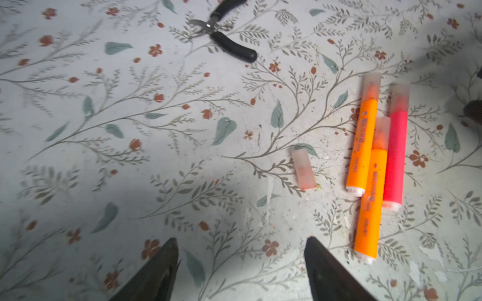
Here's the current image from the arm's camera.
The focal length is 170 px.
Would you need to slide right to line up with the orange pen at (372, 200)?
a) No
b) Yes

b

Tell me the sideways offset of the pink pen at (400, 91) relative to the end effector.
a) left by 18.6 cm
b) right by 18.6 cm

b

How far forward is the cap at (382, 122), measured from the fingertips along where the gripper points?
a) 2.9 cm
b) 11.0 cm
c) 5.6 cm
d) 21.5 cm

b

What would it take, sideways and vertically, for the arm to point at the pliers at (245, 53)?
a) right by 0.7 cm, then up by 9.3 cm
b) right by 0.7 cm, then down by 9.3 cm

a

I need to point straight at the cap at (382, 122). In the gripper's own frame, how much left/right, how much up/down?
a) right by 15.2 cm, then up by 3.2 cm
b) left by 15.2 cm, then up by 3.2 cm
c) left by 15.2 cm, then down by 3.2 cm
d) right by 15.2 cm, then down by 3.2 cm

a

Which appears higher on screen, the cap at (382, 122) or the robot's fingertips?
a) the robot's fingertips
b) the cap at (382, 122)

b

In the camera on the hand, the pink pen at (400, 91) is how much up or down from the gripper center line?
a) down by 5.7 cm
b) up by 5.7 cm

b

